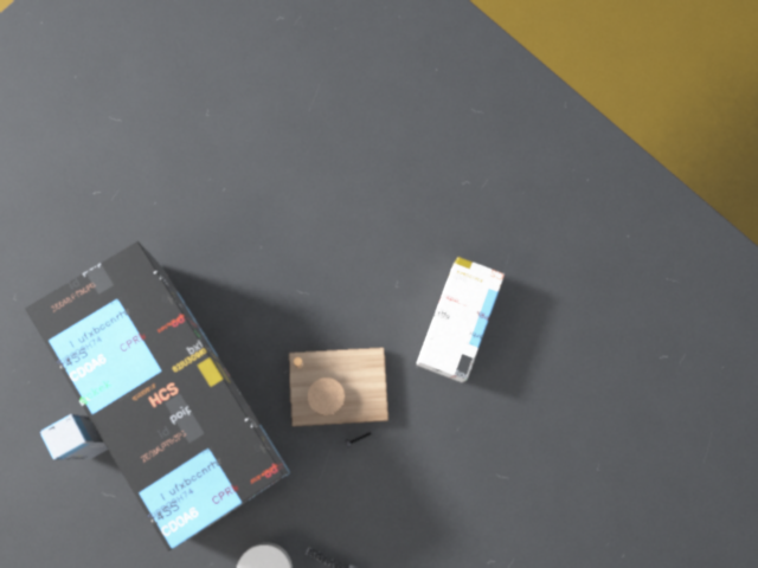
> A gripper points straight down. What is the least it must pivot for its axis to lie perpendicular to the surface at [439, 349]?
0°.
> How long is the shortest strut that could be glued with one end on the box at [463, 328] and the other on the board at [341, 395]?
0.03 meters.
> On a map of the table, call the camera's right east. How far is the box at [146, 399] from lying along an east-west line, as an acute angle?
57°.
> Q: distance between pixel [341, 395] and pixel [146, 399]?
0.17 meters.
